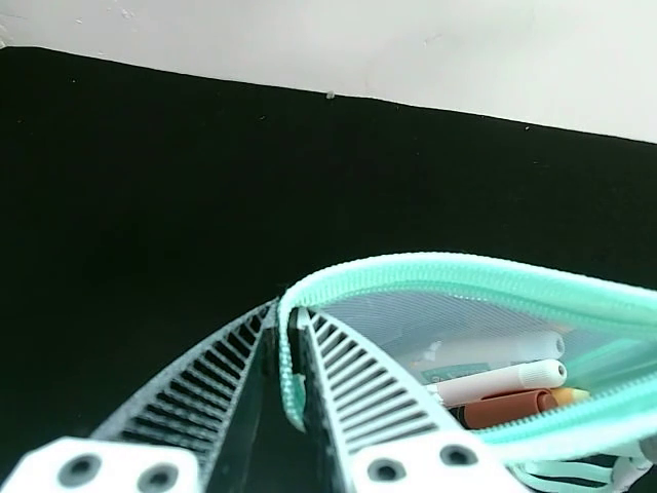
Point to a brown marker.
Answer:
(508, 408)

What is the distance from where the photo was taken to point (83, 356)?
1.006 feet

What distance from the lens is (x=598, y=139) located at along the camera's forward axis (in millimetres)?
364

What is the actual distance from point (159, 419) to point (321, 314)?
0.05m

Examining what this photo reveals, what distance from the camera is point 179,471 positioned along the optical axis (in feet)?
0.23

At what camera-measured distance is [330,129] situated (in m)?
0.36

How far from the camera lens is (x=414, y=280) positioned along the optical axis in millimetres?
153

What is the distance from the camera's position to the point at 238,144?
354 millimetres

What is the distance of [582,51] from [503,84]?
6.7cm

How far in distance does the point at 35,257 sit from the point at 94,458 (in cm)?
30.4

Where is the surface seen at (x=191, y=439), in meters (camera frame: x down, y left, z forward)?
(0.035, 0.025, 0.085)

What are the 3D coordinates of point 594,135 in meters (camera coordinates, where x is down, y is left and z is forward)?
(-0.087, -0.209, 0.365)

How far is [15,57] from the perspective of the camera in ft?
1.25

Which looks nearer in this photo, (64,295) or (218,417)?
(218,417)

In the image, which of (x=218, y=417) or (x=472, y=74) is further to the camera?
(x=472, y=74)

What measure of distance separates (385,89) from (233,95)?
0.12m

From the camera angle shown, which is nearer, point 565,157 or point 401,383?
point 401,383

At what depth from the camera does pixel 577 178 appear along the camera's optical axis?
35.5cm
